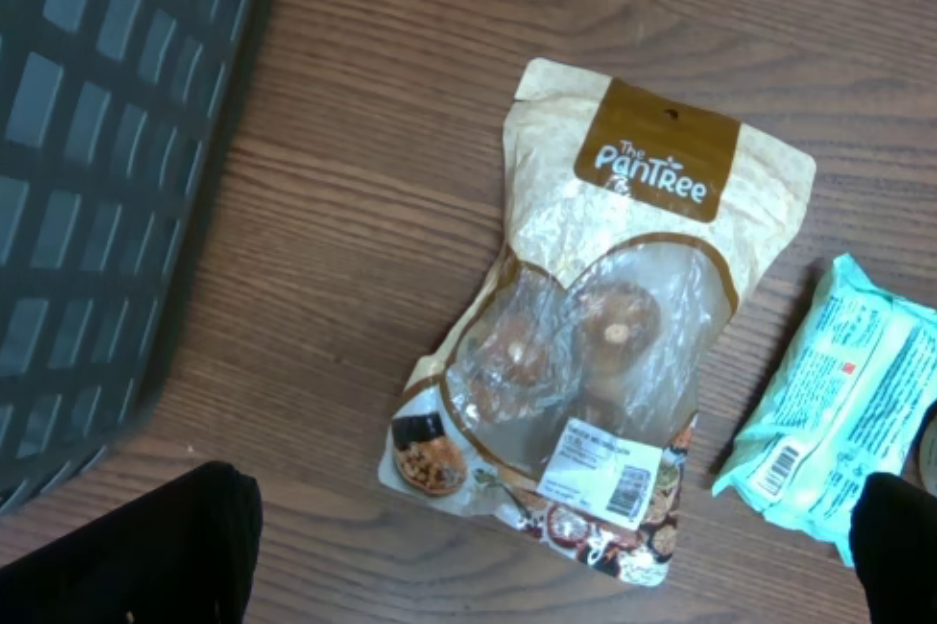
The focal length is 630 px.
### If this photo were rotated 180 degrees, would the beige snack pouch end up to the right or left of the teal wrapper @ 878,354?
Right

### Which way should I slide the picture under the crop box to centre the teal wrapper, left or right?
Left

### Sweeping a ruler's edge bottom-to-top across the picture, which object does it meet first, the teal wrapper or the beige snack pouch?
The teal wrapper

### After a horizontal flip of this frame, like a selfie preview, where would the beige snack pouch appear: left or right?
Left

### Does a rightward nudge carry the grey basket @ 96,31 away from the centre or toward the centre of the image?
Toward the centre

